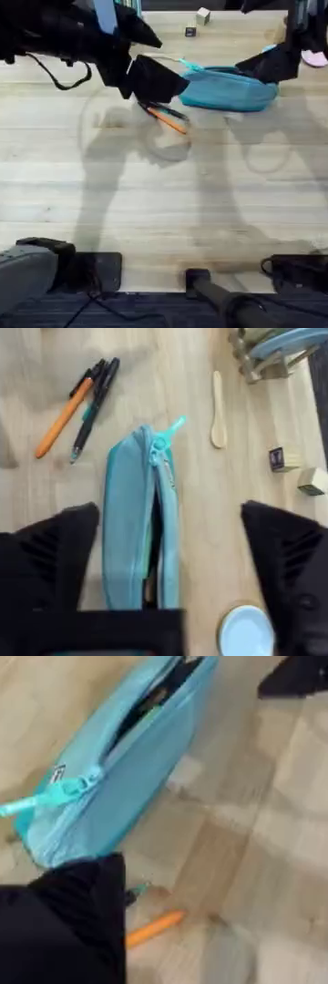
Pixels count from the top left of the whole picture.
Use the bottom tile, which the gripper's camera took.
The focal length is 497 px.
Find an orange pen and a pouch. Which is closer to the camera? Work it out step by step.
Orange pen: at (153, 930), depth ≈ 39.6 cm
Pouch: at (124, 750), depth ≈ 35.6 cm
Compare the depths: 35.6 < 39.6
Closer to the camera: pouch
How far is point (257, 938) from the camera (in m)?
0.412
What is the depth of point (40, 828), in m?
0.367
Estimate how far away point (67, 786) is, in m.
0.336
